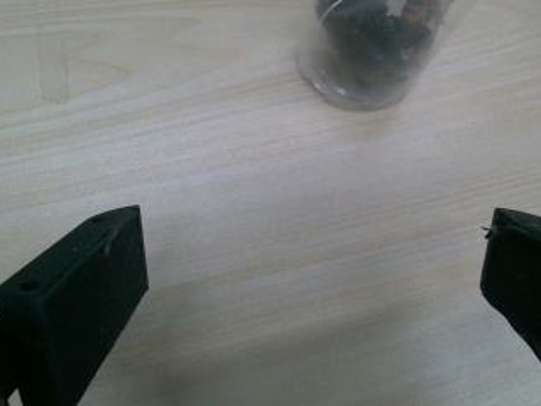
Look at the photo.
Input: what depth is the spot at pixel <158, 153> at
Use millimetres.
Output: approx. 131 mm
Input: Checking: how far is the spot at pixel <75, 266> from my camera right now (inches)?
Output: approx. 2.5 in
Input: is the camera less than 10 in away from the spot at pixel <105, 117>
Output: yes
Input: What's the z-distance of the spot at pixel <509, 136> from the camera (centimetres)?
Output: approx. 14.2 cm
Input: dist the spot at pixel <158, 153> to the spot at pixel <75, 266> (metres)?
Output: approx. 0.073 m
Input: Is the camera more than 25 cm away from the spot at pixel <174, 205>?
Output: no
